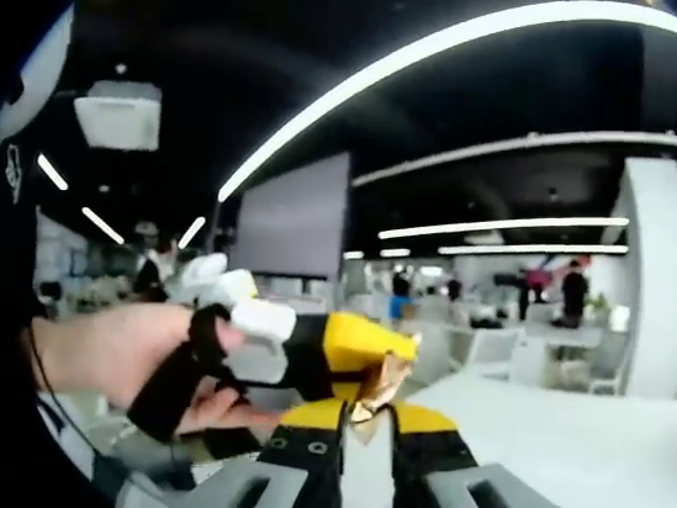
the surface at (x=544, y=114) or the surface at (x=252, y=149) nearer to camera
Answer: The surface at (x=544, y=114) is in front.
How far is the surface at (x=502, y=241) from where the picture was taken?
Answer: Roughly 4.39m from the viewpoint.
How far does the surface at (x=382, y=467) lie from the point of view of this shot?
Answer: I'd estimate 0.44m.
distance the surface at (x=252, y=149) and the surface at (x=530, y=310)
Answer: Roughly 4.15m in a straight line.
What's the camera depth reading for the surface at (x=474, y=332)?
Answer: It's 2.22m away.
